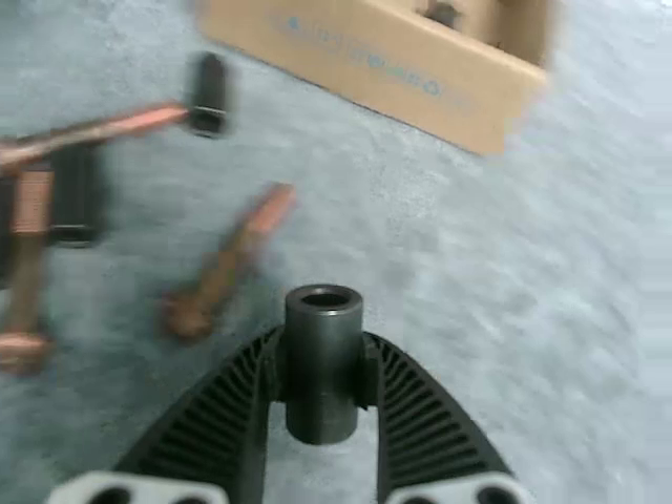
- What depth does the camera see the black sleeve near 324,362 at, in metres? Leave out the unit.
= 0.113
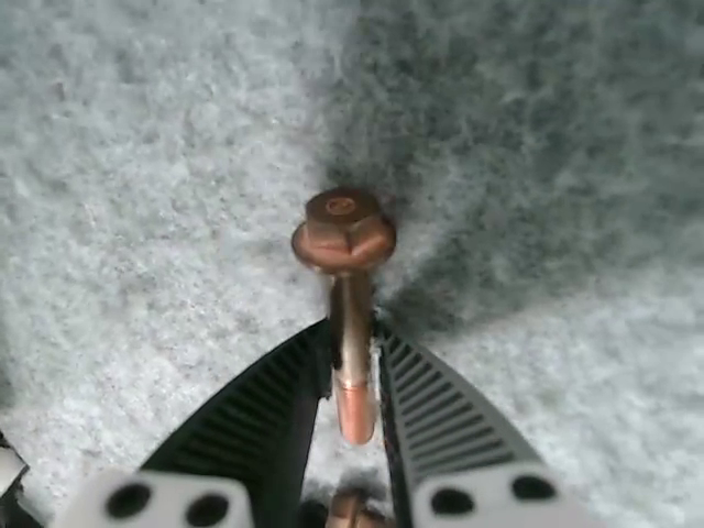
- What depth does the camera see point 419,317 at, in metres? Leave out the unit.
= 0.108
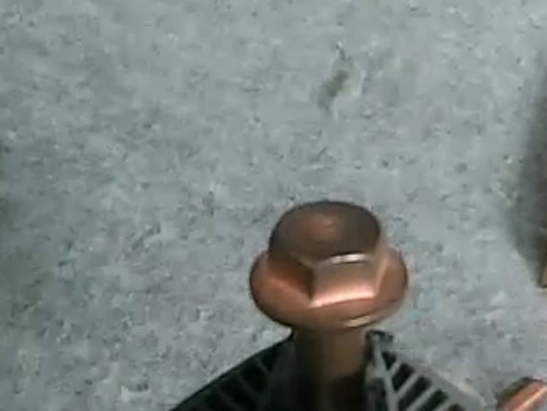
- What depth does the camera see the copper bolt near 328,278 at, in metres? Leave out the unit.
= 0.107
